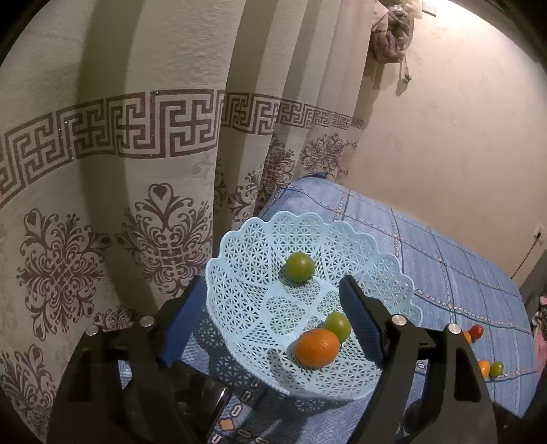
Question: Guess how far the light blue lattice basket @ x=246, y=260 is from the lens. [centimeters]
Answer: 22.7 centimetres

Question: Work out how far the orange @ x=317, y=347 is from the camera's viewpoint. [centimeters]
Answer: 14.7 centimetres

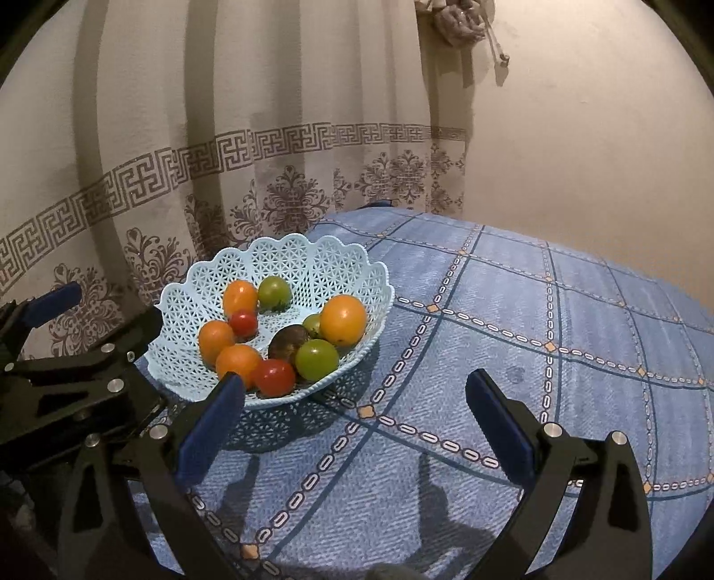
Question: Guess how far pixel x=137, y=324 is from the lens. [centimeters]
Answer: 10.6 centimetres

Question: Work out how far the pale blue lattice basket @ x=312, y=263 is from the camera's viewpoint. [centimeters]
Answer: 29.7 centimetres

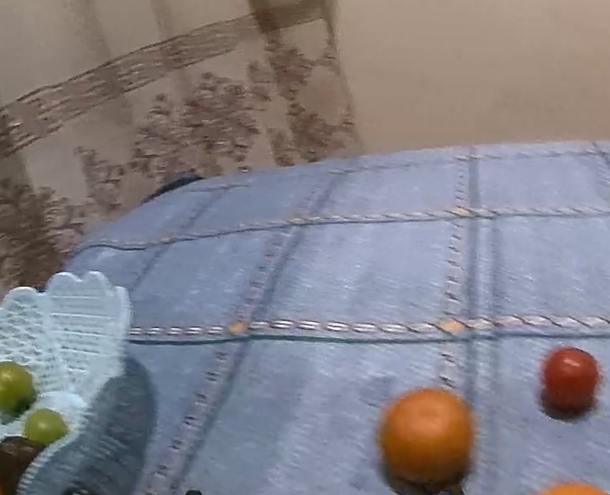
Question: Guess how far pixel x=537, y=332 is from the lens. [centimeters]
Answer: 24.2 centimetres

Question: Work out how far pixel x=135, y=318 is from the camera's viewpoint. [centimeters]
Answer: 35.4 centimetres

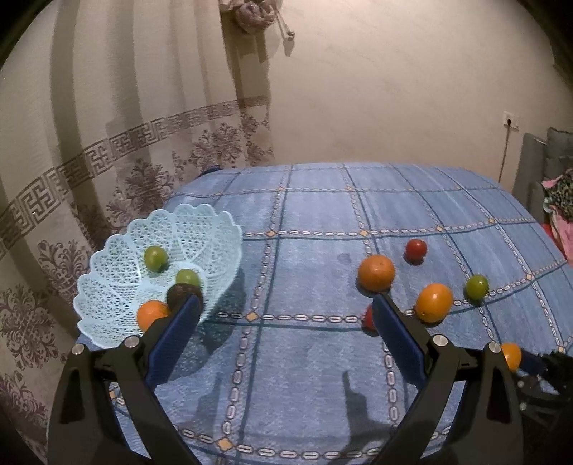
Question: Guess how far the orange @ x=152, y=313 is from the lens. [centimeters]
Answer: 17.0 centimetres

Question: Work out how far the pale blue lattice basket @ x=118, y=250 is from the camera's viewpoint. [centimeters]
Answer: 24.6 centimetres

